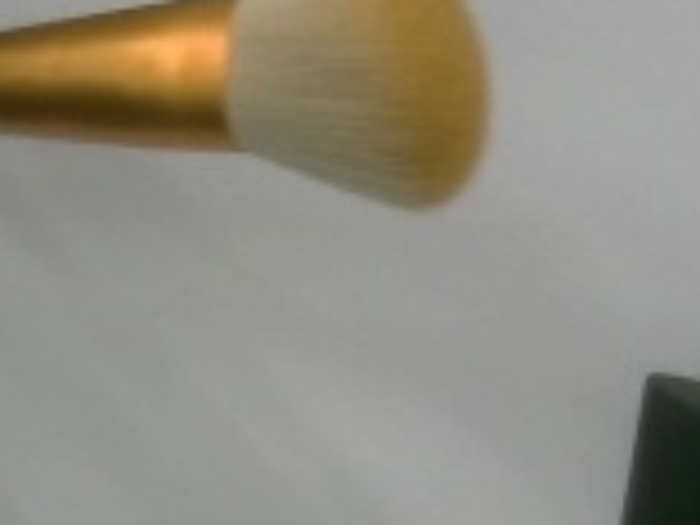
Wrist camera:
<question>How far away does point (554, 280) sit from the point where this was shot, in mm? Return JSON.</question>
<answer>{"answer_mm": 252}</answer>
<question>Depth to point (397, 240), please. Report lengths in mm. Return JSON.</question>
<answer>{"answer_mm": 265}</answer>
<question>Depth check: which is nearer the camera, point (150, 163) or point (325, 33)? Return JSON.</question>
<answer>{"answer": "point (325, 33)"}</answer>
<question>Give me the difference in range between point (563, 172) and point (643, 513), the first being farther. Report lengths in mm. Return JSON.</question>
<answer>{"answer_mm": 177}</answer>
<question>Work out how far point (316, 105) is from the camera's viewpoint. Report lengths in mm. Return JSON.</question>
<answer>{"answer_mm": 132}</answer>
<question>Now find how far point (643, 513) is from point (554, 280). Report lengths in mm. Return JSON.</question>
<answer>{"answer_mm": 154}</answer>
